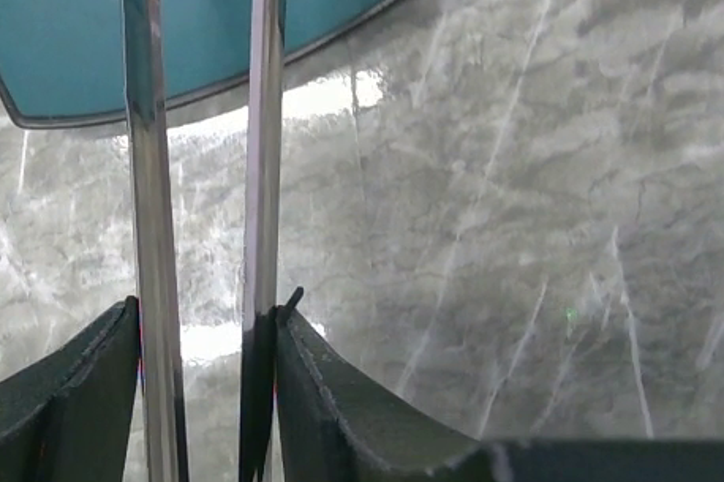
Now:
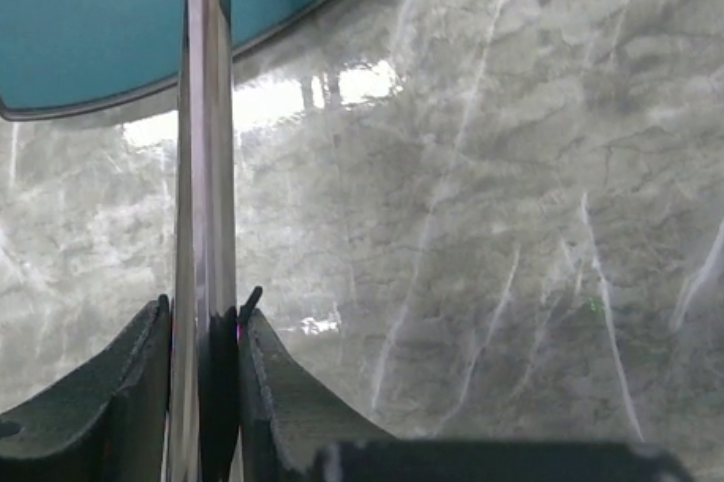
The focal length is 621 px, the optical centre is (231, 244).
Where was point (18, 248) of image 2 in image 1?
[23, 258]
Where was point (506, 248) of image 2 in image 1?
[533, 280]
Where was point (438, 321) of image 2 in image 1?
[460, 351]
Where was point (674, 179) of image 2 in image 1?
[707, 217]
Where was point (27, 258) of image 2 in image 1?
[33, 268]
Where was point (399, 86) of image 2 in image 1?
[430, 110]
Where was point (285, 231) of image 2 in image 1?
[305, 252]
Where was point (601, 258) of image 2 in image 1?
[630, 293]
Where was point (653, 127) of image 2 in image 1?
[688, 164]
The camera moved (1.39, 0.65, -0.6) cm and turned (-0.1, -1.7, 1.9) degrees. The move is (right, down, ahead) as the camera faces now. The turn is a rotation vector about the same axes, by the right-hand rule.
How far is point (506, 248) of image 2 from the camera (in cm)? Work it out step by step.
Same point in image 1: (533, 280)
Lens distortion: small
Without the rotation = (533, 280) rotated by (0.1, 1.7, -1.9) degrees = (557, 269)
Disparity in x = 557 - 506 = 51 px
Pixels from centre = 557 - 231 = 326 px
Depth = (focal length × move right - pixels from centre × move ahead) / disparity = (621 × 1.39 - 326 × (-0.6)) / 51 = (863.19 - (-195.6)) / 51 = 1058.79 / 51 = 20.8 cm
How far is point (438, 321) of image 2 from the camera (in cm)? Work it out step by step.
Same point in image 1: (460, 351)
Lens distortion: small
Without the rotation = (460, 351) rotated by (0.1, 1.7, -1.9) degrees = (485, 343)
Disparity in x = 485 - 438 = 47 px
Pixels from centre = 485 - 231 = 254 px
Depth = (focal length × move right - pixels from centre × move ahead) / disparity = (621 × 1.39 - 254 × (-0.6)) / 47 = (863.19 - (-152.4)) / 47 = 1015.59 / 47 = 21.6 cm
